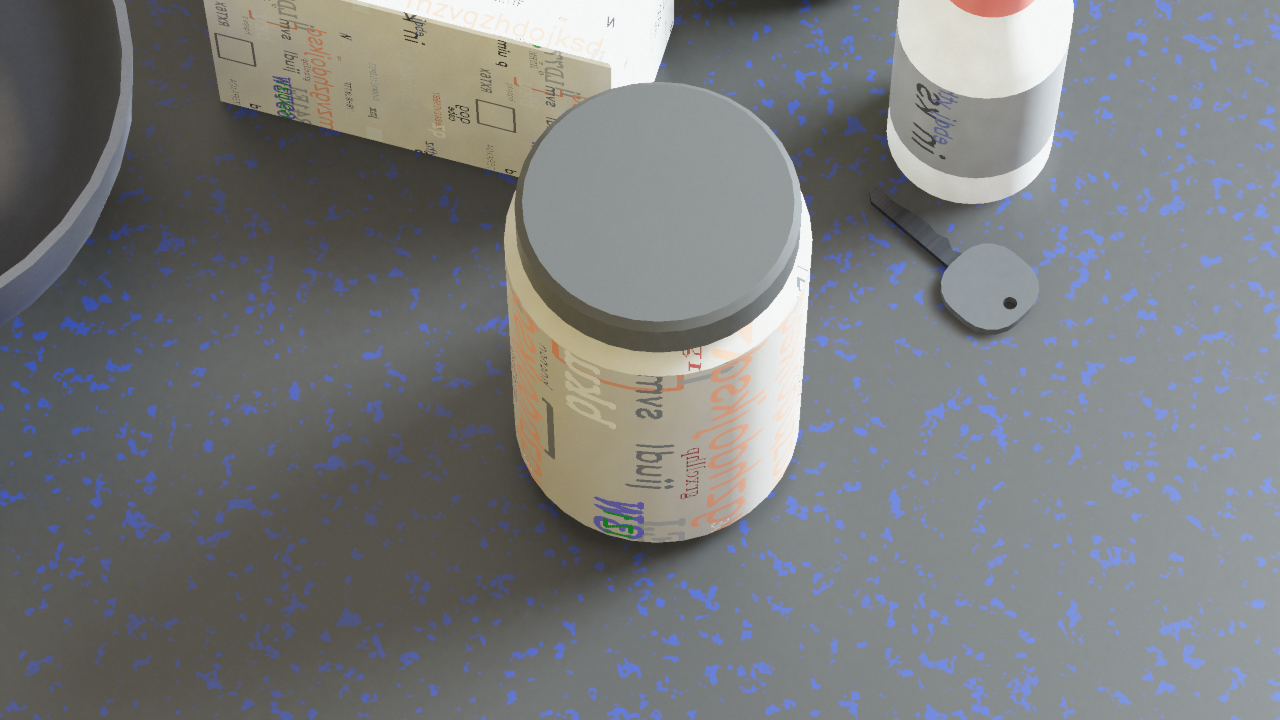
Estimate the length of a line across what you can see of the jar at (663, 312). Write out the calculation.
True size: about 7.7 cm
Opposite edges: (508, 312), (806, 312)
Size in pixels = 806 - 508 = 298 px
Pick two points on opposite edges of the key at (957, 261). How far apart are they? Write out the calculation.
True size: about 6.0 cm
Opposite edges: (869, 189), (1024, 317)
Size in pixels = sqrt((1024 - 869)^2 + (317 - 189)^2) = 201 px
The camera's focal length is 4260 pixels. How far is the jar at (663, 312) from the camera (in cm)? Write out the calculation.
Depth = focal length * true size / size in pixels = 4260 * 7.7 / 298 = 110.1 cm
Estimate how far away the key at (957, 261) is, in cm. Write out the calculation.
Depth = focal length * true size / size in pixels = 4260 * 6.0 / 201 = 127.2 cm
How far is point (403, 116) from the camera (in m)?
1.22
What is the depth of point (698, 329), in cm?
107.2
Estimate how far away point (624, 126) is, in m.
1.09
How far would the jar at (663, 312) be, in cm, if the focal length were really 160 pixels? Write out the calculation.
Depth = focal length * true size / size in pixels = 160 * 7.7 / 298 = 4.1 cm
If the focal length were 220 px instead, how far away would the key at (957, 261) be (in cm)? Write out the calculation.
Depth = focal length * true size / size in pixels = 220 * 6.0 / 201 = 6.6 cm
